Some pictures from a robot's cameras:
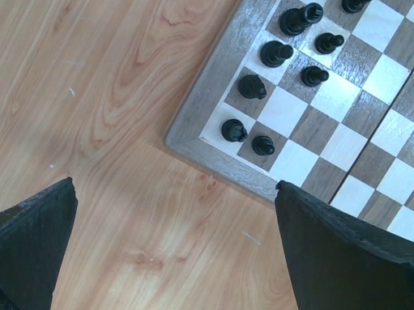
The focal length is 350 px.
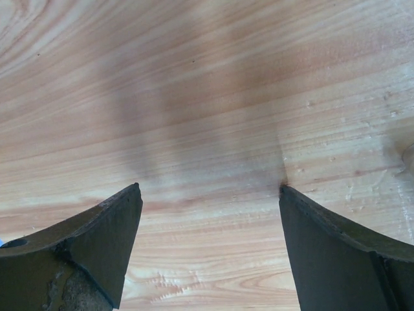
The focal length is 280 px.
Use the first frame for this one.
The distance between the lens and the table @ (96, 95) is 27.7 cm.
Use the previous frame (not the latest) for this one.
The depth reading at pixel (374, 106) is 28.5 cm.
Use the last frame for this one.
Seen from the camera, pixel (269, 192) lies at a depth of 15.2 cm.
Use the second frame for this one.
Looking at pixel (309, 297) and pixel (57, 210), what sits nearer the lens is pixel (309, 297).
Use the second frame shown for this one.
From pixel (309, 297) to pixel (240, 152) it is 7.0 cm.
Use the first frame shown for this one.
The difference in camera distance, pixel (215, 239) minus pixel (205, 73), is 5.5 cm.
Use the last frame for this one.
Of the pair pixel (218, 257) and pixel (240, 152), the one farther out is pixel (218, 257).
